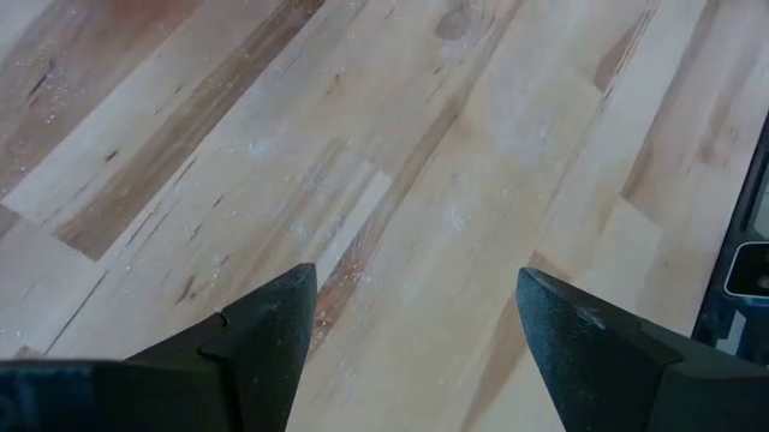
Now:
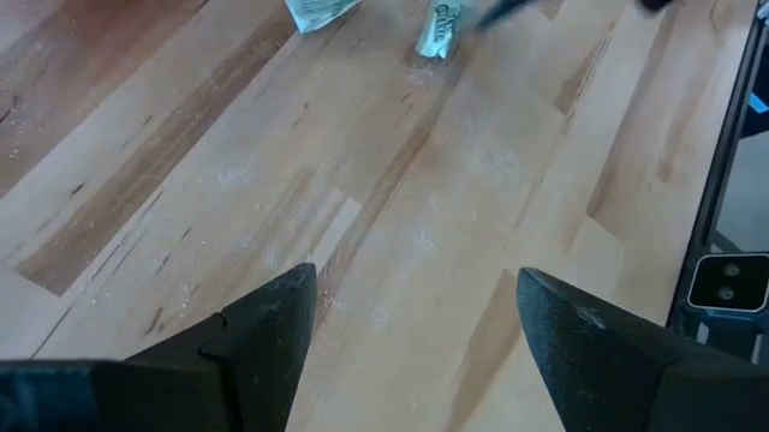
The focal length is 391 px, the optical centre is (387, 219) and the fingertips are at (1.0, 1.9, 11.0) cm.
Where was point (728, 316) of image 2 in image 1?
[766, 305]
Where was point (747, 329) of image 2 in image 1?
out of view
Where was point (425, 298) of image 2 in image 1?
[454, 276]
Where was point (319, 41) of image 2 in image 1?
[351, 8]
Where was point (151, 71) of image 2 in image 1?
[183, 38]
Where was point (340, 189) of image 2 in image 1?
[371, 161]
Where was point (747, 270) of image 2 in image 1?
out of view
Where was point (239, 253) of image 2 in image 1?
[270, 224]
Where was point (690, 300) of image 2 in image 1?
[727, 287]
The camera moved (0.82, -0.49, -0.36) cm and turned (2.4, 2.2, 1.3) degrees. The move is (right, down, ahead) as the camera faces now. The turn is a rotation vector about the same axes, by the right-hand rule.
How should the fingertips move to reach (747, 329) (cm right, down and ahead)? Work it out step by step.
In image 1: out of view, so can't triangulate
Depth ≈ 24.3 cm
Right of the camera ≈ 22.7 cm
Down from the camera ≈ 6.9 cm
From the fingertips = (right, down, depth) - fingertips = (22.7, 6.9, 24.3) - (1.0, 1.9, 11.0) = (21.7, 5.0, 13.3) cm
If I closed now, would that point be between the fingertips? no
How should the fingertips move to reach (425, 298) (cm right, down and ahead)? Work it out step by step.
In image 1: (454, 276)
Lens distortion: small
Corrected for the turn = (454, 276) rotated by (-2.4, -2.2, -1.3) degrees = (441, 291)
Shift in x = 441 - 425 = 16 px
Pixels from centre = 441 - 387 = 54 px
Depth = (focal length · move right - pixels from centre · move ahead) / shift = (391 · 0.82 - 54 · (-0.36)) / 16 = (320.62 - (-19.44)) / 16 = 340.06 / 16 = 21.3 cm
Right of the camera = (x - centre x) · depth / focal length = (425 - 387) · 21.3 / 391 = 2.1 cm
Down from the camera = (y - centre y) · depth / focal length = (298 - 219) · 21.3 / 391 = 4.3 cm
From the fingertips = (right, down, depth) - fingertips = (2.1, 4.3, 21.3) - (1.0, 1.9, 11.0) = (1.1, 2.4, 10.3) cm
If I closed now, would that point be between the fingertips? no
